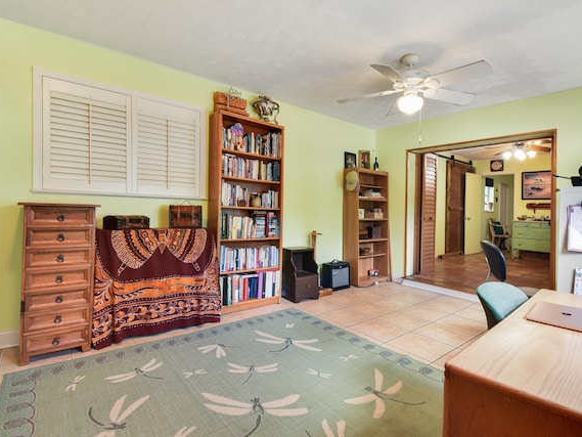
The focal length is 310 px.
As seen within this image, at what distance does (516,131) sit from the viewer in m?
3.72

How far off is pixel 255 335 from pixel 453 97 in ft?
9.11

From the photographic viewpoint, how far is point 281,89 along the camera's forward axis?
3.61 metres

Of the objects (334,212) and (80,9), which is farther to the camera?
(334,212)

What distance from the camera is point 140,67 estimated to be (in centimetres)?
301

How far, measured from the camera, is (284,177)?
163 inches

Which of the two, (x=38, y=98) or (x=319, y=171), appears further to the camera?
(x=319, y=171)

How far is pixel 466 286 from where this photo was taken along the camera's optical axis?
14.3ft

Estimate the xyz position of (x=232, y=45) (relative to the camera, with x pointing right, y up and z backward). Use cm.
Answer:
(-50, 149, -268)

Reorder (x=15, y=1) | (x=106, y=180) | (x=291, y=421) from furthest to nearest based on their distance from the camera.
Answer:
(x=106, y=180) > (x=15, y=1) > (x=291, y=421)

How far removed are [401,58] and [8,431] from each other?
145 inches

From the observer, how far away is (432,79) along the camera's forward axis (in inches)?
99.0

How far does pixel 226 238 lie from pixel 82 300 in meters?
1.36

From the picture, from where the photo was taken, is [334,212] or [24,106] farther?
[334,212]

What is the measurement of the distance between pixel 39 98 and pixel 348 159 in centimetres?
373

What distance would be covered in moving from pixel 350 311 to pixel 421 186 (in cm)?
266

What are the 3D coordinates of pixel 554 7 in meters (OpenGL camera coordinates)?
(1.75, 1.40, -2.02)

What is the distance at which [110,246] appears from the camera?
2602 mm

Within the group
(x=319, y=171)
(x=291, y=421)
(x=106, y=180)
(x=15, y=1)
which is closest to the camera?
(x=291, y=421)

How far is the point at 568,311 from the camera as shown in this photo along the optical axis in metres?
1.38

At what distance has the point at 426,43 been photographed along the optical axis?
2.52m

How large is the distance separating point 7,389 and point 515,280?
593 cm

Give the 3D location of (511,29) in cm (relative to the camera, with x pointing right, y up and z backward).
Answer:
(166, 142, -229)
